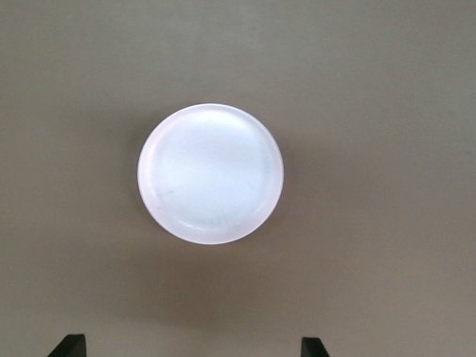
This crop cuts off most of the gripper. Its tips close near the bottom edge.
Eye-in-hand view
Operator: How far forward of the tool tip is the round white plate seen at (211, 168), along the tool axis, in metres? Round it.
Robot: 0.33 m.
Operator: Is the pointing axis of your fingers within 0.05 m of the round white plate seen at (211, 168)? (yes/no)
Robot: no
